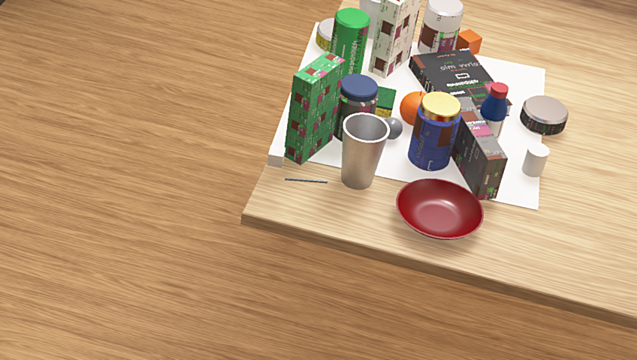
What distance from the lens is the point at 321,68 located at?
5.763ft

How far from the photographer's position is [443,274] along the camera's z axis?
170.5 centimetres

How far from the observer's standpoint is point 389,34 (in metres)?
1.994

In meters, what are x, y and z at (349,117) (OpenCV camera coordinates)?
(0.051, -0.102, 1.765)

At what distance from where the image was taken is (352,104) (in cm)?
183.1

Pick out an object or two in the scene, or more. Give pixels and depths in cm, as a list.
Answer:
- cup [362, 148]: 173.4 cm
- jar [434, 131]: 179.9 cm

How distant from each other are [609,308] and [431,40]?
26.49 inches

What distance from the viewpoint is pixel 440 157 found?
6.027ft

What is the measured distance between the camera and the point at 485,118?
185.4 centimetres

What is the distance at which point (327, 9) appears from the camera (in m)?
3.491

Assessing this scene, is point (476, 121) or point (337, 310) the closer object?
point (476, 121)

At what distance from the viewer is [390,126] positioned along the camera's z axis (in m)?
1.889

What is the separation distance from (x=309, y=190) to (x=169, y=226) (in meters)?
0.935

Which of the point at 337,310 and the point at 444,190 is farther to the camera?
the point at 337,310

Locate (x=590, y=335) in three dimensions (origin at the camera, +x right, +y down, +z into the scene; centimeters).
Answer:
(64.1, 36.7, 254.6)

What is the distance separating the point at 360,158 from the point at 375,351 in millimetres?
803

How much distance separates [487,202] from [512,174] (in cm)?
9.4

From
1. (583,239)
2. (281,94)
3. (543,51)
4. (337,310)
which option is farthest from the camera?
(281,94)
